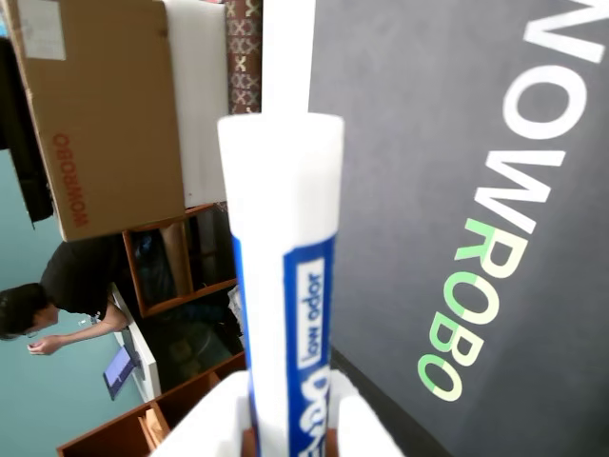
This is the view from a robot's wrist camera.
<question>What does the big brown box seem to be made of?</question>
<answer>It seems to be made of cardboard.</answer>
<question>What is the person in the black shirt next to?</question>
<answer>The person is next to a white table with a laptop on it.</answer>
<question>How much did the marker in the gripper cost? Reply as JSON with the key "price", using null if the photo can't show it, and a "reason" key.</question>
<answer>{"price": null, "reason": "The photo can't show what the marker cost."}</answer>
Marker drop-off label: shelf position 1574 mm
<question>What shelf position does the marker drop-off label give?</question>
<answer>The label gives a shelf position of 1574 mm.</answer>
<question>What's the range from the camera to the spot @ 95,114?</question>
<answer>0.550 m</answer>
